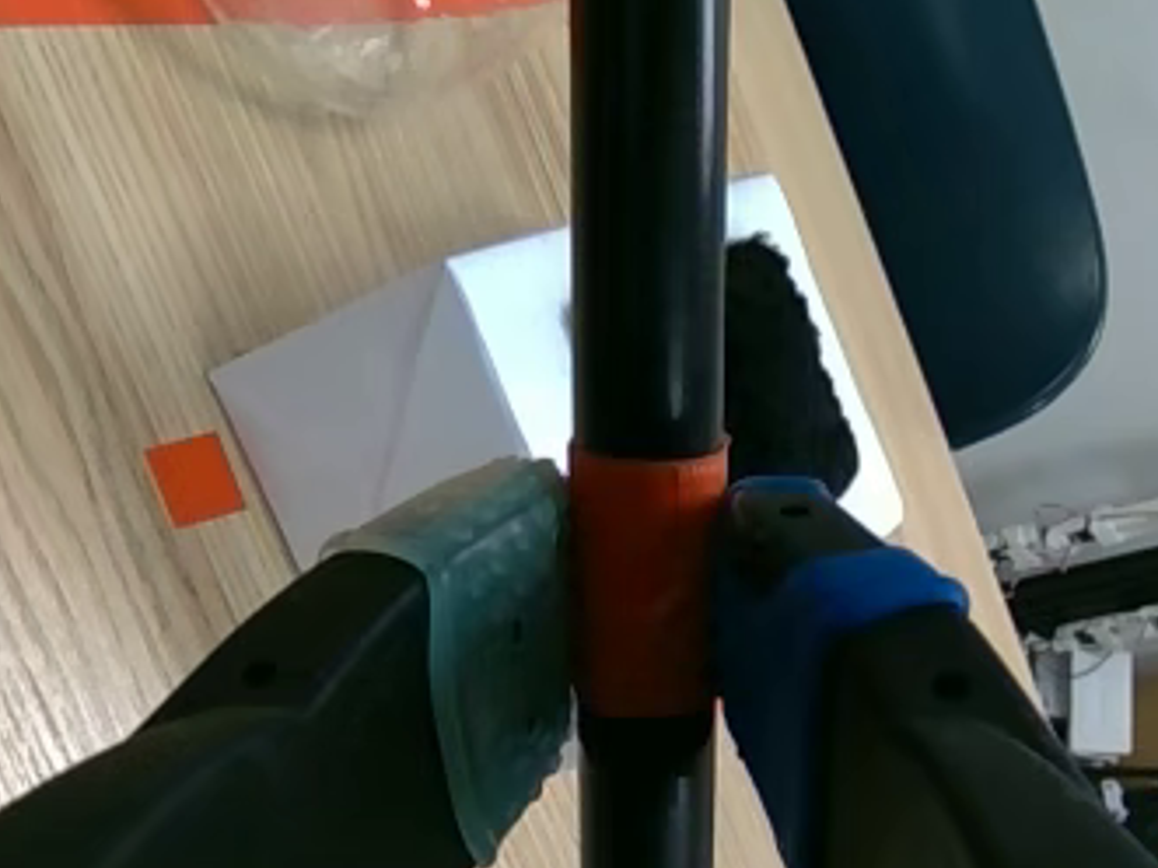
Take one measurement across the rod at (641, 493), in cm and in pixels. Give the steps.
Actual size ≈ 1.3 cm
Endpoints: (568, 493), (722, 493)
Apparent size = 722 − 568 = 154 px
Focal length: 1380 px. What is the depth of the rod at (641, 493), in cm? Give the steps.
Depth = focal length × actual size ÷ apparent size = 1380 × 1.3 ÷ 154 = 11.6 cm
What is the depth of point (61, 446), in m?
0.28
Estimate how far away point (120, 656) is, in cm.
28.0
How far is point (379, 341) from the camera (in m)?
0.28
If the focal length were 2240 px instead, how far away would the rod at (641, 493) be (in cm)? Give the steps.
Depth = focal length × actual size ÷ apparent size = 2240 × 1.3 ÷ 154 = 18.9 cm
